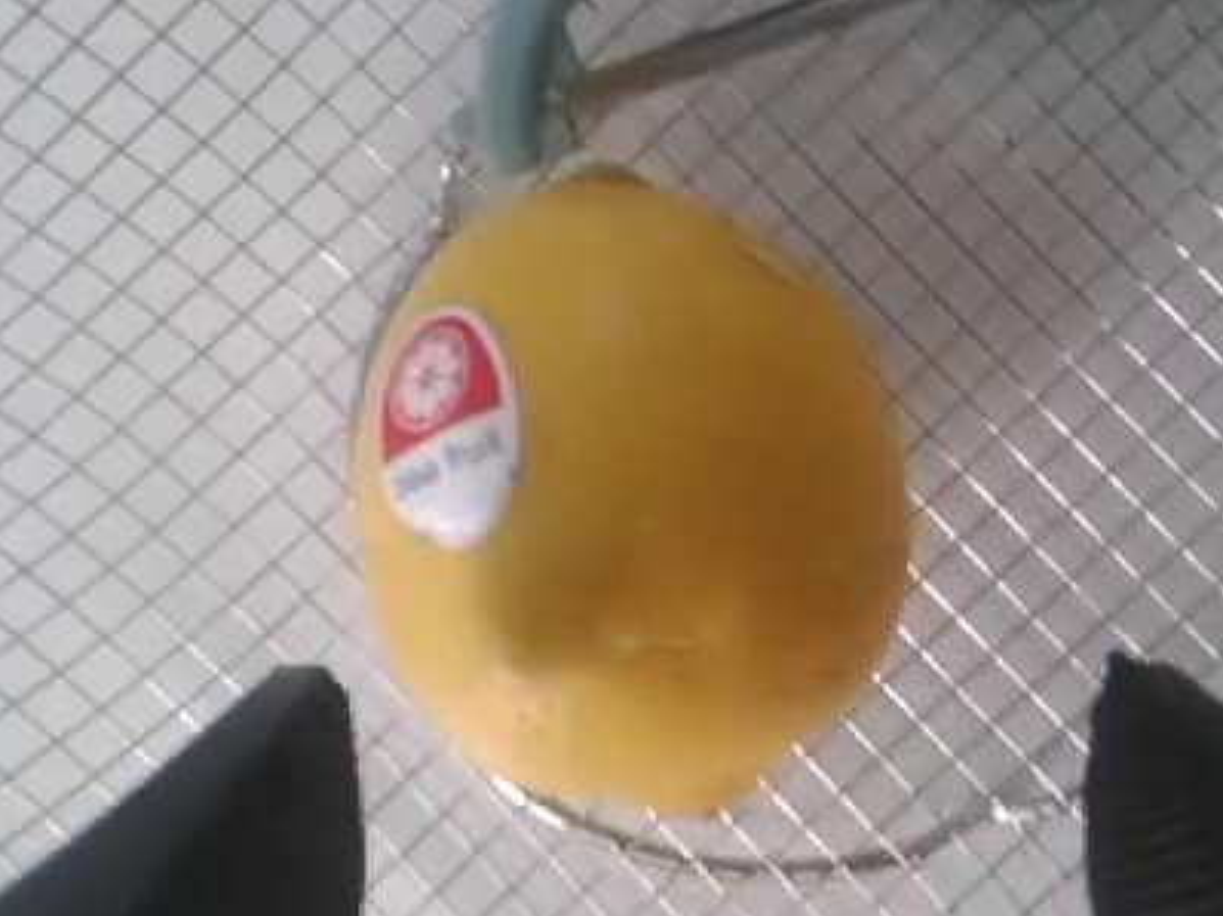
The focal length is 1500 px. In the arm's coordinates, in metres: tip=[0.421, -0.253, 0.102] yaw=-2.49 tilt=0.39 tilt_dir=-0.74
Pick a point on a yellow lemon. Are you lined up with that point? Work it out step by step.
Yellow lemon: at (632, 491)
Going straight down, the gripper lands at: (736, 725)
Gap right in the picture ≈ -0.009 m
Gap up in the picture ≈ 0.021 m
Picture right, in the arm's axes = (cos(yaw), sin(yaw)) = (cos(-2.49), sin(-2.49)) = (-0.795, -0.606)
Picture up, in the arm's axes = (-sin(yaw), cos(yaw)) = (0.606, -0.795)
Move = gap right × picture right + gap up × picture up = -0.009 × (-0.795, -0.606) + 0.021 × (0.606, -0.795) = (0.020, -0.011) m
New position = tip + move = (0.421, -0.253) + (0.020, -0.011) = (0.441, -0.264) m
Length of the move = √(0.020² + (-0.011)²) = 0.023 m
Lined up (within 0.02 m)? 0.023 ≥ 0.02, so no
